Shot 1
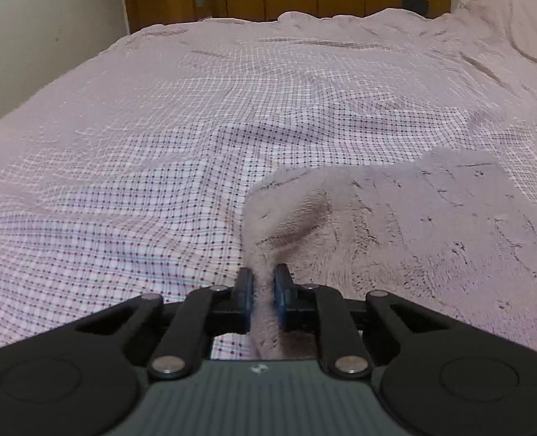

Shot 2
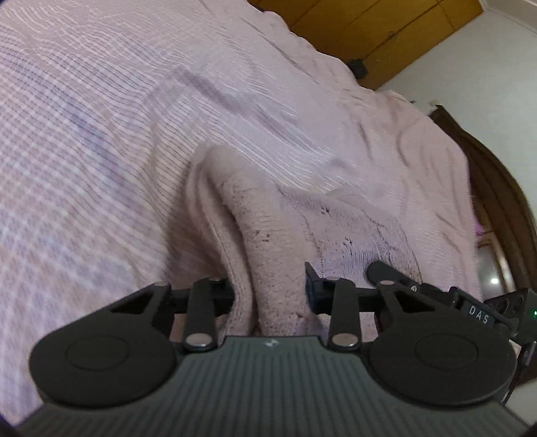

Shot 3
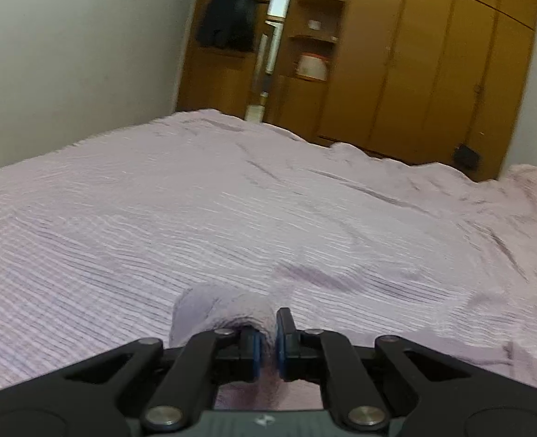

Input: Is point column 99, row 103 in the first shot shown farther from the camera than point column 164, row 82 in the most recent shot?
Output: no
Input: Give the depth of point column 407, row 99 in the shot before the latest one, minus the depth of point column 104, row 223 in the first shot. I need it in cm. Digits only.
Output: 202.4
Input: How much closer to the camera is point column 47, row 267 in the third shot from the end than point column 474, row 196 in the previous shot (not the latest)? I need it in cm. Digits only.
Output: 106.5
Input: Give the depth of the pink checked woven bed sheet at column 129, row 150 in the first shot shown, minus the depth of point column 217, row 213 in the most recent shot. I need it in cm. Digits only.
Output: -25.7
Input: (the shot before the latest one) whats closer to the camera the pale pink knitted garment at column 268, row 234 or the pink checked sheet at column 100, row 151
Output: pale pink knitted garment
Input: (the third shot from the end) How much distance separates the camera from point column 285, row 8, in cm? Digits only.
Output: 220.3
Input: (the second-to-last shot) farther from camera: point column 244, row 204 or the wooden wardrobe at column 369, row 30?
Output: wooden wardrobe at column 369, row 30
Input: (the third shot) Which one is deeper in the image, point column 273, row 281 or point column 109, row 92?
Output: point column 109, row 92
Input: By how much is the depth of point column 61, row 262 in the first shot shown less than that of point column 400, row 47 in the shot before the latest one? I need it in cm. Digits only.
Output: 192.9
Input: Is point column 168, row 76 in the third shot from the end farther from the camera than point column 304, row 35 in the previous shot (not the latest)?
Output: no
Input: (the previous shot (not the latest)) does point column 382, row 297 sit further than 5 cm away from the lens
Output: yes
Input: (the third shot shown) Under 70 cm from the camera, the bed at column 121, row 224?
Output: yes
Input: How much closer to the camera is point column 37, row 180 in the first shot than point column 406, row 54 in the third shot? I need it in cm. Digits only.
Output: 214.7
